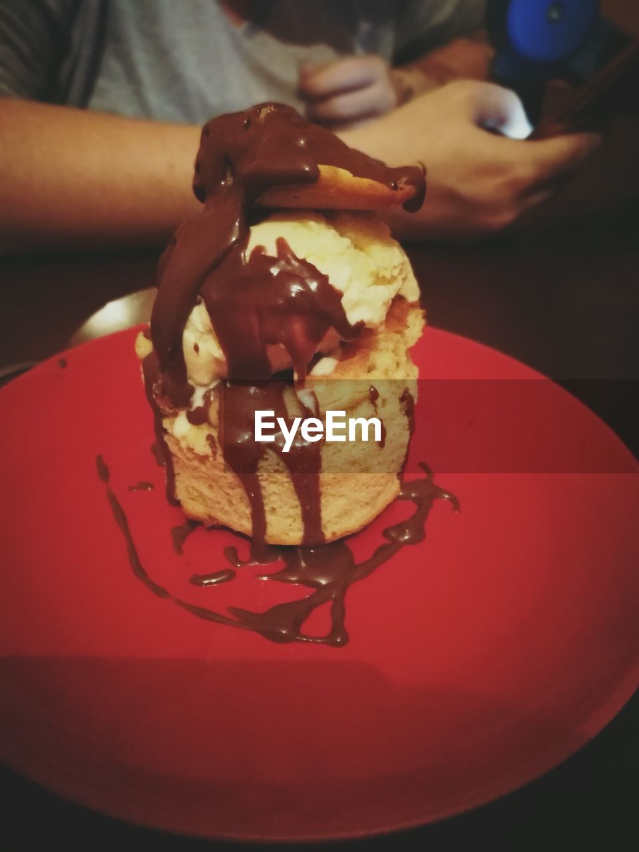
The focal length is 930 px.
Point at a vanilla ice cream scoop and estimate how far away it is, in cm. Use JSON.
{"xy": [334, 257], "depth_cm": 24.9}
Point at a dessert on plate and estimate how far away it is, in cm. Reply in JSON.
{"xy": [283, 332], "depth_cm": 24.0}
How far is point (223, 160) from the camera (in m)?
0.252
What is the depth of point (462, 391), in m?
0.342
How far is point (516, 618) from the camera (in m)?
0.253
